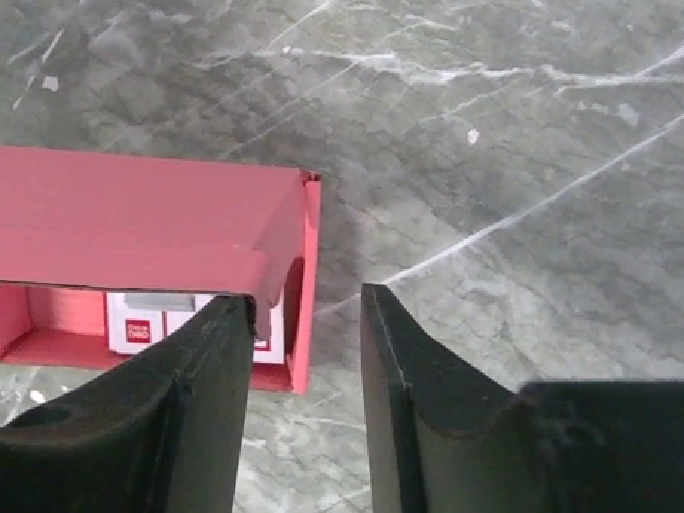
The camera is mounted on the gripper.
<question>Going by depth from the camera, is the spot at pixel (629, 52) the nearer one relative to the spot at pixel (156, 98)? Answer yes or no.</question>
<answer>Yes.</answer>
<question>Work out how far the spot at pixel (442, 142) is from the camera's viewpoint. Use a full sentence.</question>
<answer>From where the picture was taken, the spot at pixel (442, 142) is about 24.2 centimeters away.</answer>
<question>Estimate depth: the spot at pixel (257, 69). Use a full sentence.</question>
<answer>From where the picture was taken, the spot at pixel (257, 69) is about 25.1 centimeters away.</answer>
